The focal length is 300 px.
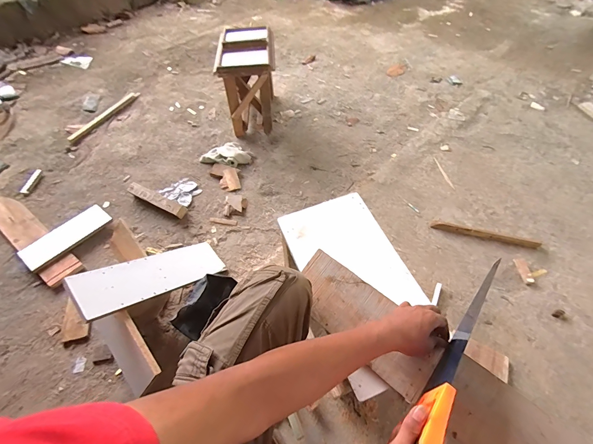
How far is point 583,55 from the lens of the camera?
5.582ft

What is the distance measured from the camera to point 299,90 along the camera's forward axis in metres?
1.54

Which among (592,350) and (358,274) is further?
(592,350)

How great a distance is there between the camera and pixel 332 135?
1337 millimetres

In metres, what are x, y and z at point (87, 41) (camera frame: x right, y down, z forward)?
(-1.268, -1.096, 1.811)

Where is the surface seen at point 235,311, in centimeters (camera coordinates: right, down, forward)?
(-9.7, 14.3, 47.8)

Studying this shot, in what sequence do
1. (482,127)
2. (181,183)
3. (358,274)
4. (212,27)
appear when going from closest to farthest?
(358,274) < (181,183) < (482,127) < (212,27)

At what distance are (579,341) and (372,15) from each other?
2.17 meters

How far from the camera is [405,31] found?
6.280 ft

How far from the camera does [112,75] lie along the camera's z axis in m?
1.61

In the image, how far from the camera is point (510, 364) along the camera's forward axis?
77.5cm

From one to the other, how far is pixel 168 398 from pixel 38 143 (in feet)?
4.96

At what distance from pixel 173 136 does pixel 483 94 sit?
1.52 m

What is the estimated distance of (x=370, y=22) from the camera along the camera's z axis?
6.551ft

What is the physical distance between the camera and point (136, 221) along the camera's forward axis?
3.531 feet

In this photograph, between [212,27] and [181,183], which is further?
[212,27]

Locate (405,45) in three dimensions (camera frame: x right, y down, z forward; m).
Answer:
(0.656, -1.065, 1.797)

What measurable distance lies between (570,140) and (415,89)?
70.5 centimetres

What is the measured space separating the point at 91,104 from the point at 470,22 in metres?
2.35

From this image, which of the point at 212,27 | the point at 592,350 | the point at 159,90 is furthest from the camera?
the point at 212,27

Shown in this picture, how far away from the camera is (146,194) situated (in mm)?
1079

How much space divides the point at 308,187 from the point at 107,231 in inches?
28.89

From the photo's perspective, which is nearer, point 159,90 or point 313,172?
point 313,172
